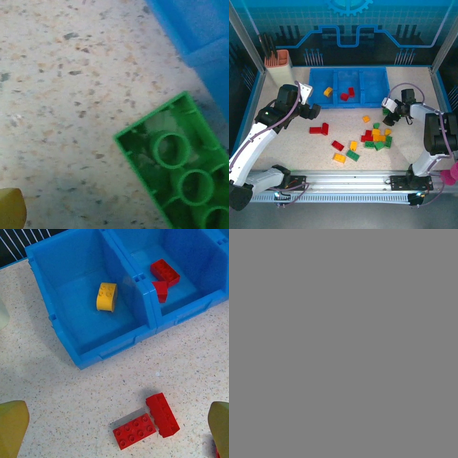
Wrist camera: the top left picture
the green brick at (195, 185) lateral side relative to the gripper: Right
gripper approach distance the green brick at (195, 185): 0.017 m
